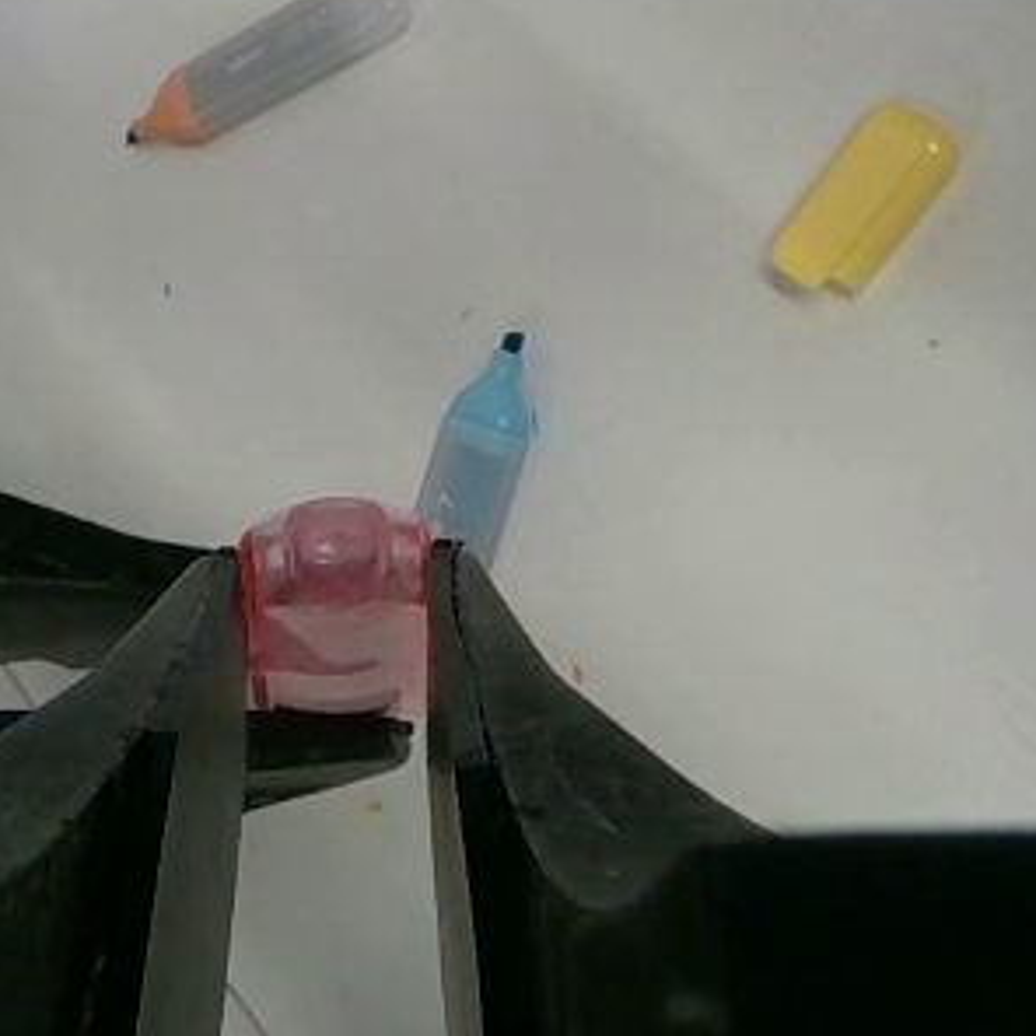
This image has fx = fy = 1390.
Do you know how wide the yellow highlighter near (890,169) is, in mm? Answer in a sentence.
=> The span of the yellow highlighter near (890,169) from edge to edge is 23 millimetres.
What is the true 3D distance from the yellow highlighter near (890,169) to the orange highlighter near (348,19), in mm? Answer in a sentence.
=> The distance from the yellow highlighter near (890,169) to the orange highlighter near (348,19) is 161 millimetres.
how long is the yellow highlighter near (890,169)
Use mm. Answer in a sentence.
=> The longest visible dimension of the yellow highlighter near (890,169) is 46 millimetres.
